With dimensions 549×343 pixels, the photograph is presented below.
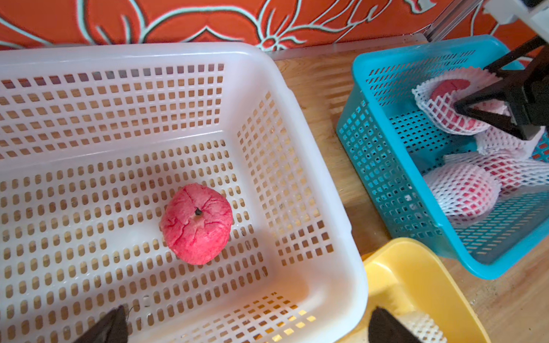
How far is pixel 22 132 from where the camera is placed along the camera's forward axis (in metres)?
0.21

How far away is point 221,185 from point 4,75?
0.21 metres

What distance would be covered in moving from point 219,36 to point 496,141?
43.3cm

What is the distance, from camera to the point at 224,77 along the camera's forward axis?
269mm

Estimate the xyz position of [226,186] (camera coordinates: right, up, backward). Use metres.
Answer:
(-0.061, -0.018, -0.300)

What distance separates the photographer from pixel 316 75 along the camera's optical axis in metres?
0.44

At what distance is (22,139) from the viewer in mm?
210

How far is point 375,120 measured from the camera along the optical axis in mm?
296

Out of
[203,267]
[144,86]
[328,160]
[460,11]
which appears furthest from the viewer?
[460,11]

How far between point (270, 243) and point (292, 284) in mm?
49

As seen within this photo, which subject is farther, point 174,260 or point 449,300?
point 449,300

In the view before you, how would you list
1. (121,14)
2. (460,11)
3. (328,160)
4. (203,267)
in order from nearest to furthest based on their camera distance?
(203,267), (121,14), (328,160), (460,11)

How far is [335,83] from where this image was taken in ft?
1.48

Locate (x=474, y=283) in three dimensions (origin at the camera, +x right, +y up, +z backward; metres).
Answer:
(0.286, -0.153, -0.387)

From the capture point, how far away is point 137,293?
0.22m

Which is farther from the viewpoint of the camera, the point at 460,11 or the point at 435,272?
the point at 460,11

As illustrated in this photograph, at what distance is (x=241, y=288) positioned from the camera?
26.3 centimetres

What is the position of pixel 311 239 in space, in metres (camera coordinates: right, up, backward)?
(0.035, -0.062, -0.243)

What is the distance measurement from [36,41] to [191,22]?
179 mm

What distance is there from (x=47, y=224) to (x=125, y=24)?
0.23 m

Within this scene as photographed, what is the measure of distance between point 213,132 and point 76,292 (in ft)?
0.71

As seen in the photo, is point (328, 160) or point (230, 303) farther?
point (328, 160)

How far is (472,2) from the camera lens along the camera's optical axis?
59.3 centimetres
